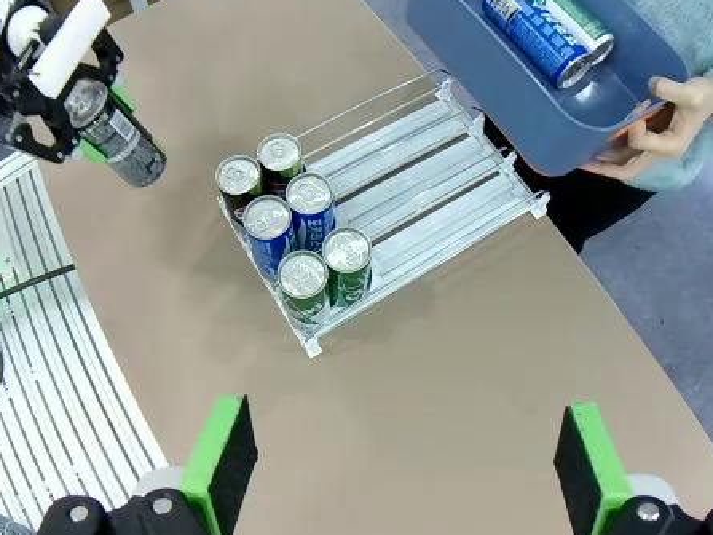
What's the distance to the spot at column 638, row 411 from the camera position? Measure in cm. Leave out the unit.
66.9
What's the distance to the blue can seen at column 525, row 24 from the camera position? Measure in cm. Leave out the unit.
55.5
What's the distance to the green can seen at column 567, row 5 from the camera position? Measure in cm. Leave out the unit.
55.1
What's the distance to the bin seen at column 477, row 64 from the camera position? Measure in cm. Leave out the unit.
55.3
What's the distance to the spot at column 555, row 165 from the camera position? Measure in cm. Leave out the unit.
53.4
